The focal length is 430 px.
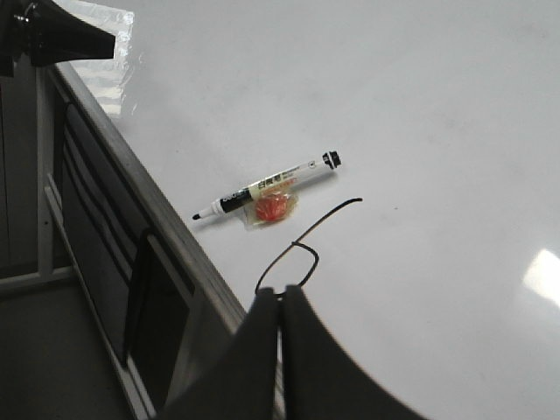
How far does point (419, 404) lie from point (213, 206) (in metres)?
0.224

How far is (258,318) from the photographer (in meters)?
0.092

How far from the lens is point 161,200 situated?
42.7 cm

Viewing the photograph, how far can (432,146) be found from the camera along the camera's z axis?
358 millimetres

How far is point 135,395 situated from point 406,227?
57.1 cm

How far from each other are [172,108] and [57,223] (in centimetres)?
66.5

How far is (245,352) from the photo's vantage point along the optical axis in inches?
3.10

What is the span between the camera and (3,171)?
1025 millimetres

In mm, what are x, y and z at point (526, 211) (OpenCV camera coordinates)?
(171, 7, 304)

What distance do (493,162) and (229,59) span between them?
12.71 inches

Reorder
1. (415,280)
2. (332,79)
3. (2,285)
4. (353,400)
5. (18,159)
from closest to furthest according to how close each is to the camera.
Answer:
(353,400) → (415,280) → (332,79) → (18,159) → (2,285)

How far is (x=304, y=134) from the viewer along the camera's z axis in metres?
0.414

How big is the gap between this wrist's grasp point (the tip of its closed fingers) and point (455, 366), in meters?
0.197

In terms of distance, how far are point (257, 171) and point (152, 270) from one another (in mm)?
196

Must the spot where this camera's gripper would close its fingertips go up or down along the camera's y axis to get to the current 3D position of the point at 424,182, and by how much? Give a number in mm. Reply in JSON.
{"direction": "up", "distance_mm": 47}

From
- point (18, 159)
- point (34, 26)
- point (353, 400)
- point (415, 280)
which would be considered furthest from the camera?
point (18, 159)

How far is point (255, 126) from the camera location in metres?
0.442

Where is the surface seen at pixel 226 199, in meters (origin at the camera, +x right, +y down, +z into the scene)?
(-0.050, -0.002, 0.375)

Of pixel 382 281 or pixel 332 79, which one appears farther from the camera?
pixel 332 79

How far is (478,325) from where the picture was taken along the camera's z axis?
0.903 ft

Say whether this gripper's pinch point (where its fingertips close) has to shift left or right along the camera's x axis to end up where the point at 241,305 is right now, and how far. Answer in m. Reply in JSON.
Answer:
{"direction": "left", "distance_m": 0.034}

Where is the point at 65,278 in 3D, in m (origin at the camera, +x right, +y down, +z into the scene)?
(-0.657, 0.234, 1.299)

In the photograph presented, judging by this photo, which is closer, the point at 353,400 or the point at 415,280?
the point at 353,400

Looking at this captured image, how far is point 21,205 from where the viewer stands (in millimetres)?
1106

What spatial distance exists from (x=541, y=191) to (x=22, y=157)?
1.075m

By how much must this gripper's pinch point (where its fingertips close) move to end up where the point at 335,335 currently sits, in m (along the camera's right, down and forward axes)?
(0.036, 0.063, 0.186)

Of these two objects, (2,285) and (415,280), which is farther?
(2,285)
